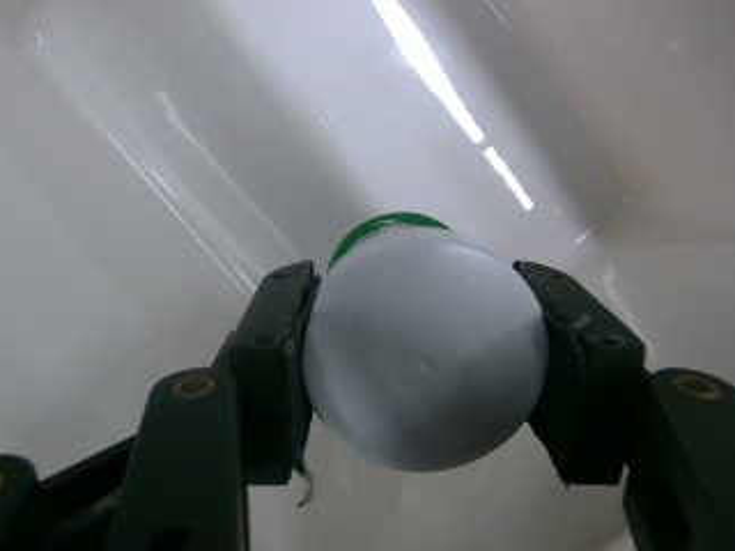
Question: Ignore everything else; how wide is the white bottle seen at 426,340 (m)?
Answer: Close to 0.041 metres.

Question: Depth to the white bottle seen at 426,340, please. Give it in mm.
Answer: About 84 millimetres.

